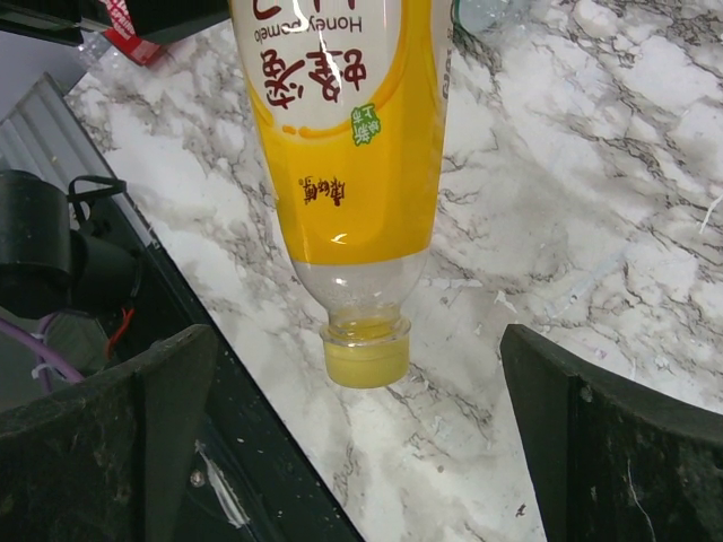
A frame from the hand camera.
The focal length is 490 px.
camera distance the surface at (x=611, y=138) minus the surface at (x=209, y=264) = -9.6 centimeters.
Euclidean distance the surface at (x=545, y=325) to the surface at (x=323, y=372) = 15.8 centimeters.
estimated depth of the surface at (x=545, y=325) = 30.9 centimeters.
